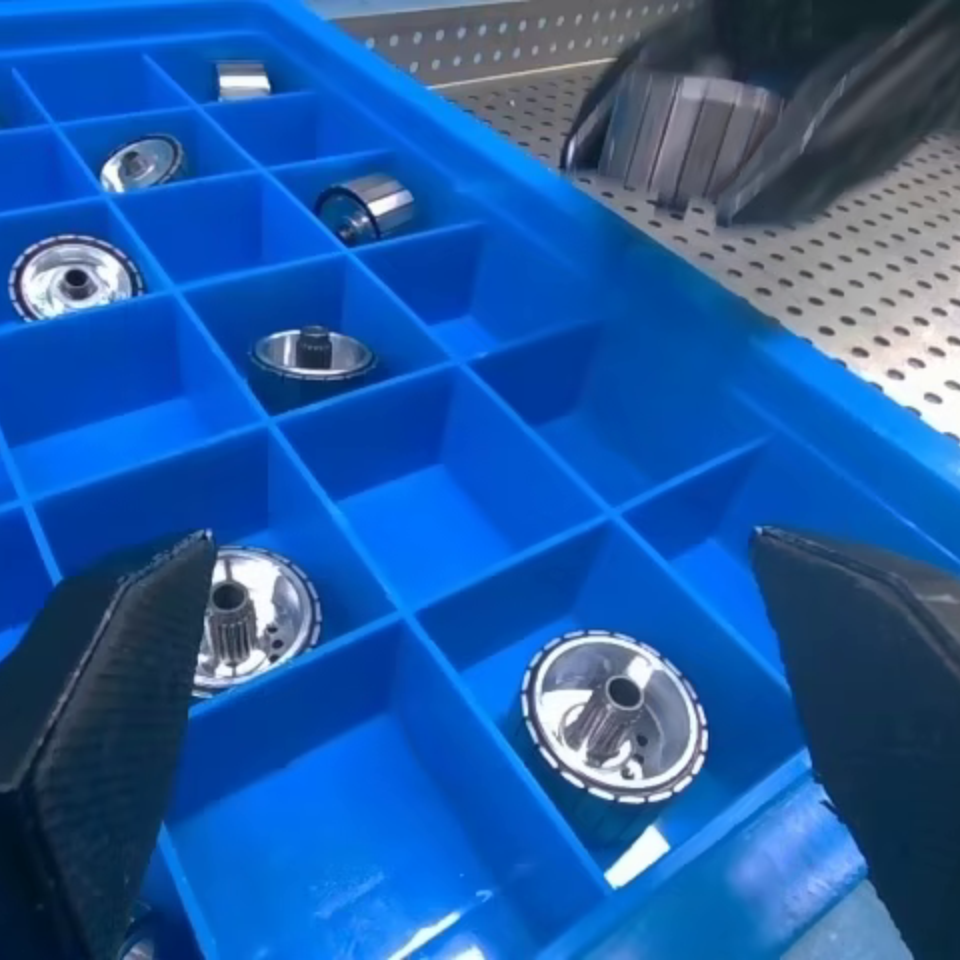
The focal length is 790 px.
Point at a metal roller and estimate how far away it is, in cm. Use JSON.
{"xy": [611, 719], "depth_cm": 15.3}
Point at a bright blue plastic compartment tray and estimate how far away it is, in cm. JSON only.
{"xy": [377, 811], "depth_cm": 15.6}
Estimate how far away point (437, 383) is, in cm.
20.3
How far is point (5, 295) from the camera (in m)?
0.233
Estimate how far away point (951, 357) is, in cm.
32.4
